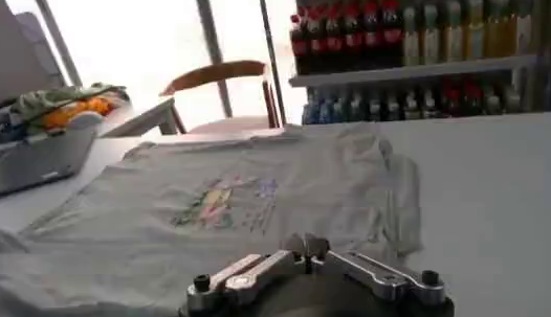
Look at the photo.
The camera sees the spot at (138,179) at a depth of 0.654 meters.
The scene depth at the spot at (522,167) is 0.451 meters.
The spot at (95,159) lies at roughly 0.812 meters from the camera.
Out of the spot at (401,87) and the spot at (394,20), the one further from the camera is the spot at (401,87).
From where the picture was taken, the spot at (130,285) is about 0.388 meters away.
The 3D distance between the spot at (138,179) and the spot at (522,167) comes to 0.623 meters.
